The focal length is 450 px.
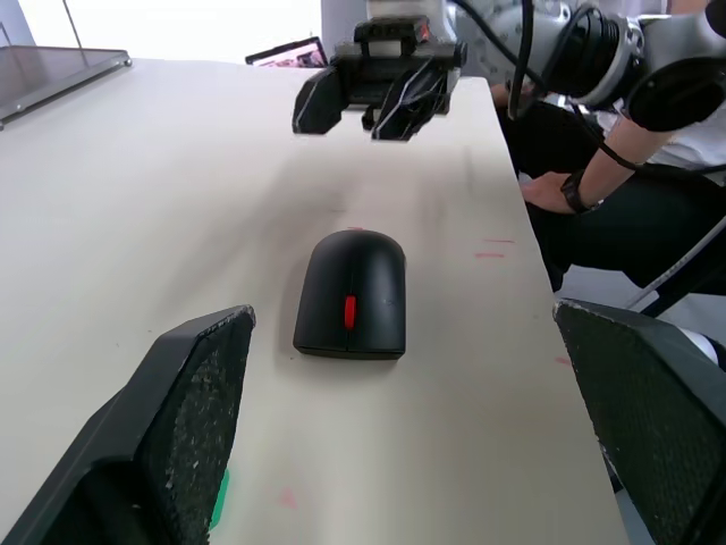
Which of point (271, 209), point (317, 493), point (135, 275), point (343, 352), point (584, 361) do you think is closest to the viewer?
point (584, 361)

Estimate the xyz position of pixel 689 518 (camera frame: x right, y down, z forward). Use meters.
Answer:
(0.047, 0.035, 0.063)

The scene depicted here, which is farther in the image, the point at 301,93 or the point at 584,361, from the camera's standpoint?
the point at 301,93

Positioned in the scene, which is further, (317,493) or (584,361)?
(317,493)

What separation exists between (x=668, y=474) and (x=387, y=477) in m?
0.129

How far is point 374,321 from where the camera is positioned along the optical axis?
226mm

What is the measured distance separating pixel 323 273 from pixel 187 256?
113 millimetres

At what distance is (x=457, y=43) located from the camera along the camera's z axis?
9.86 inches

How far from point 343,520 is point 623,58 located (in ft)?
1.110

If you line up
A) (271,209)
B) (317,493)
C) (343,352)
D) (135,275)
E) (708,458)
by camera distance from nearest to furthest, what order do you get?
1. (708,458)
2. (317,493)
3. (343,352)
4. (135,275)
5. (271,209)

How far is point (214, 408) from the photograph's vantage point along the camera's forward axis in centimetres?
7.8

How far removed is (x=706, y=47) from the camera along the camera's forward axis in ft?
0.955

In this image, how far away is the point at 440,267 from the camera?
296mm

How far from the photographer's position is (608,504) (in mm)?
171

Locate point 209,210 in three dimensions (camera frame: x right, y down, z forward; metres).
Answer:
(-0.122, -0.051, 0.354)

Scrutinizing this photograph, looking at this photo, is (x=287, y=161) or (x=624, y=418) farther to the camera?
(x=287, y=161)

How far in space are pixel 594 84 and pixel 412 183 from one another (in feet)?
0.514

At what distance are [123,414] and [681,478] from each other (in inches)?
3.14

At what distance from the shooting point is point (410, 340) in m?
0.244

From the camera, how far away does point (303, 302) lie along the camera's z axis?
0.246 meters

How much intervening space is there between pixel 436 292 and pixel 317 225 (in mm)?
112

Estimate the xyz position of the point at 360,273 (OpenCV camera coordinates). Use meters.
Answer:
(-0.002, -0.001, 0.245)

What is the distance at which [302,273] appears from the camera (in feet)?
0.953
